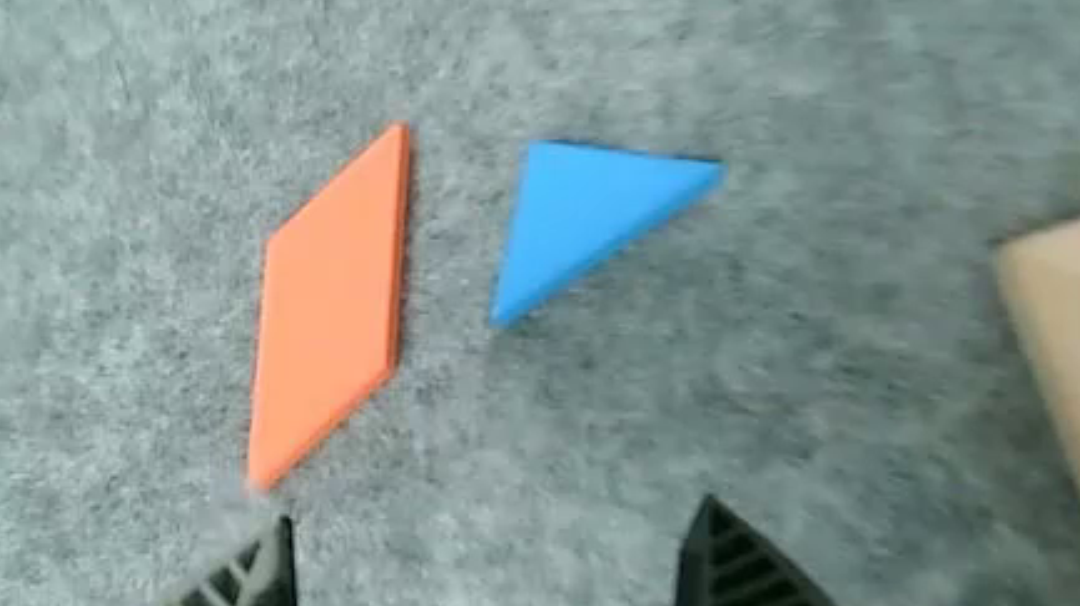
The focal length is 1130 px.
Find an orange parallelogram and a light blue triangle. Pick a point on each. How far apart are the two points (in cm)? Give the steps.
Orange parallelogram: at (330, 305), depth ≈ 21.2 cm
Light blue triangle: at (584, 218), depth ≈ 20.6 cm
Offset across the image ≈ 4.9 cm
Depth offset = 21.2 - 20.6 = 0.6 cm
Total distance = √(offset across the image² + depth offset²) = √(4.9² + 0.6²) = 4.9 cm
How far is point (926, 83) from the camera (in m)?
0.20
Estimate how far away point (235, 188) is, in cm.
22.2
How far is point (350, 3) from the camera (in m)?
0.23
